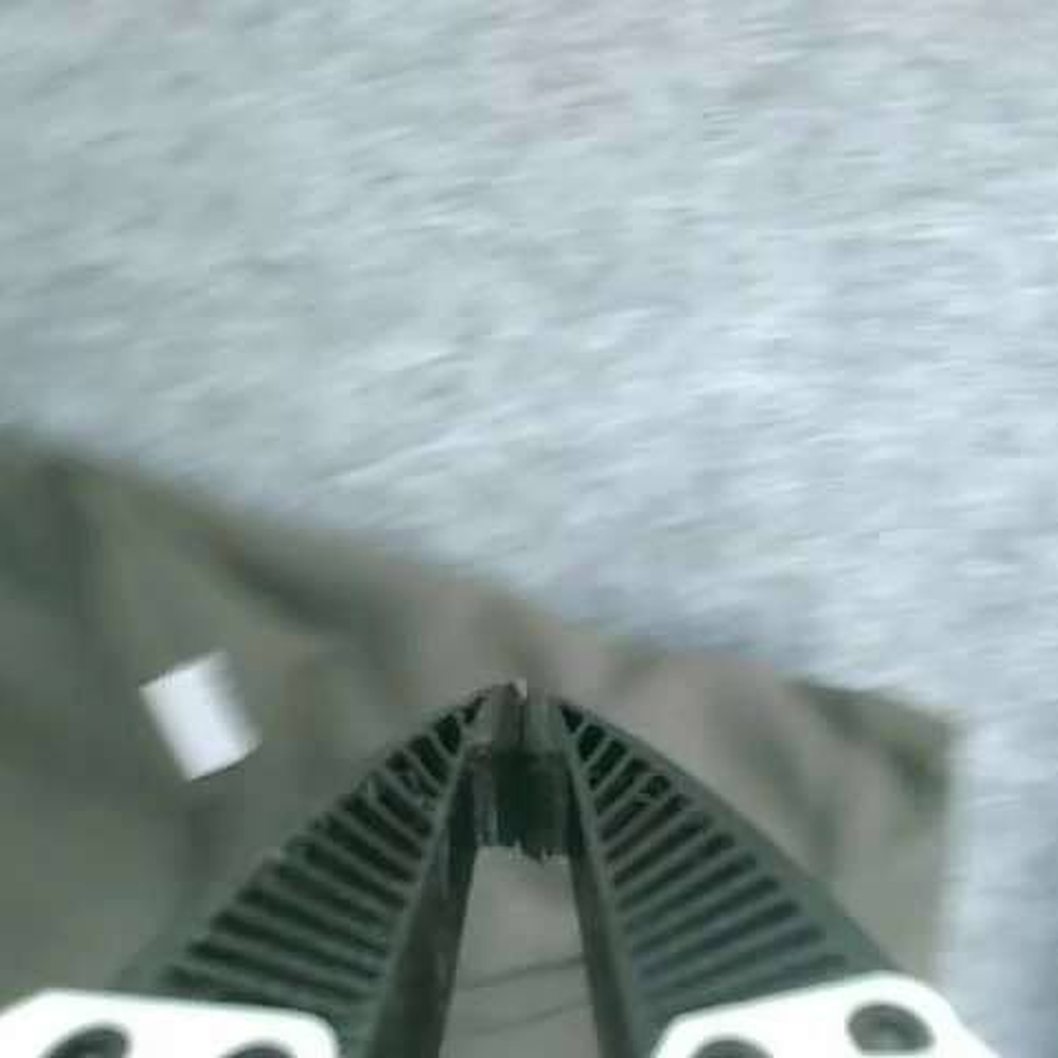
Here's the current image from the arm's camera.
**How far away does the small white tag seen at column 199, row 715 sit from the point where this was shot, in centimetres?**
About 17.6cm

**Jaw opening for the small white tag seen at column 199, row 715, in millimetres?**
About 14mm

